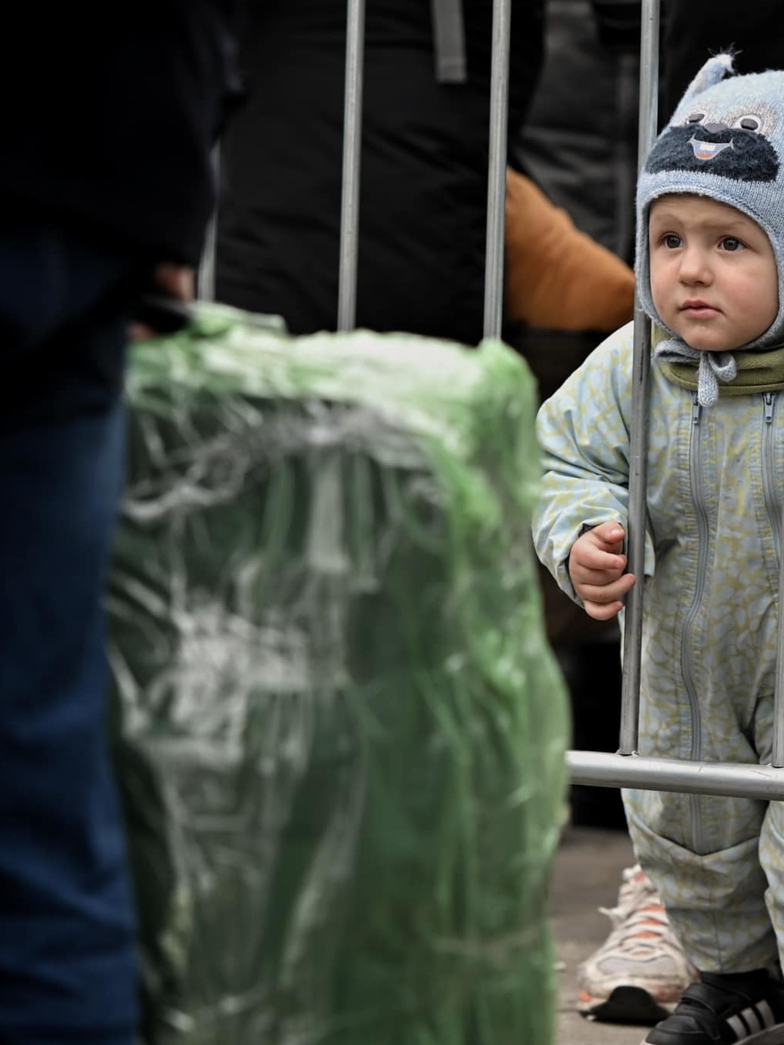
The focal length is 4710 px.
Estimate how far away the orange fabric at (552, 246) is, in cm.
452.5
